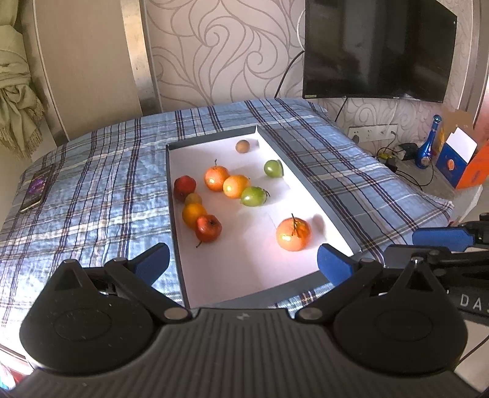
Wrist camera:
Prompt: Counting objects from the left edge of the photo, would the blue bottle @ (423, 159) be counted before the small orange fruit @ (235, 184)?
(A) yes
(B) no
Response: (B)

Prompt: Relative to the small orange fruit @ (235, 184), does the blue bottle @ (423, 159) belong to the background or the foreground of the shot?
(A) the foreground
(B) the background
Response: (B)

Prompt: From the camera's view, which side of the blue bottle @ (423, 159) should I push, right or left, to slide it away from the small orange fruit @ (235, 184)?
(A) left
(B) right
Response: (A)

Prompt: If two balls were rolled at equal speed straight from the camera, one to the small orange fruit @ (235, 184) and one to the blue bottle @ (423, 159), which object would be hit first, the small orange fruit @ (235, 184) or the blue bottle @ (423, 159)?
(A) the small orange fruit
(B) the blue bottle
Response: (A)

